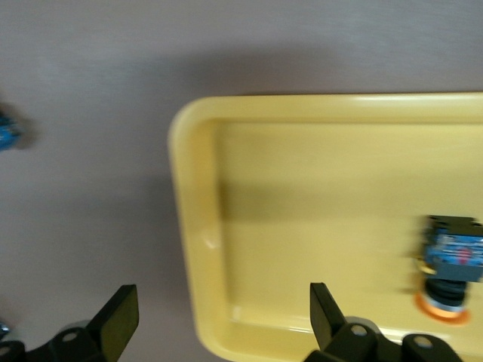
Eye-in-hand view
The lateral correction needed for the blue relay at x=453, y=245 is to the right.
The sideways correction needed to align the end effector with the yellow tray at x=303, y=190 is six centimetres right.
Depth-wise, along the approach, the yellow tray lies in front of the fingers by eight centimetres.
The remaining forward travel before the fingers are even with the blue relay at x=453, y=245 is four centimetres.
